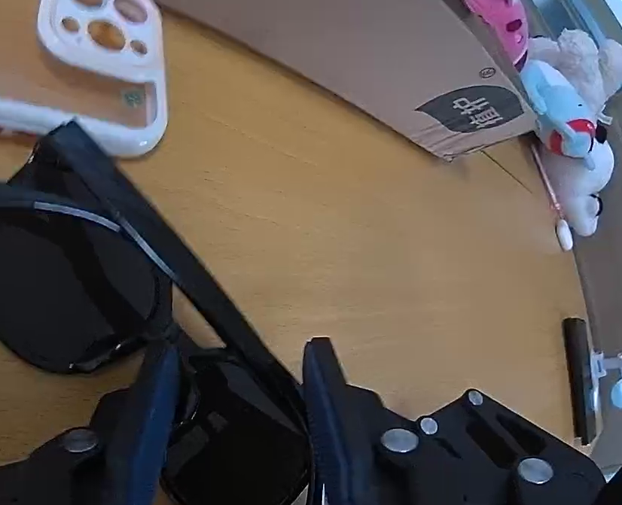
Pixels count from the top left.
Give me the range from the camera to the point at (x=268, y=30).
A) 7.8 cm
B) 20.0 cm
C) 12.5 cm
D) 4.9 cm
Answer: B)
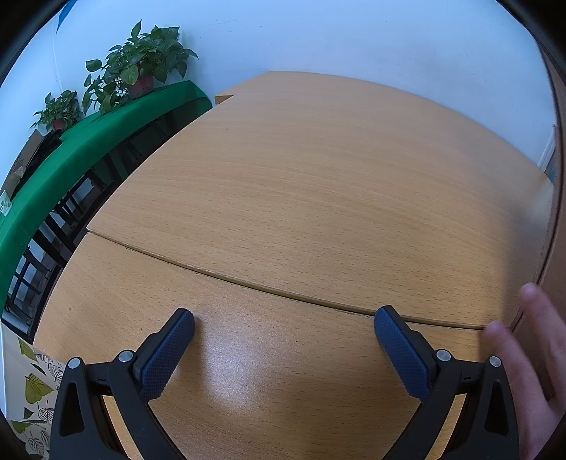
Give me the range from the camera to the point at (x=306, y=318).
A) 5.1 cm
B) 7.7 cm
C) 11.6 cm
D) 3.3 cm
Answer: C)
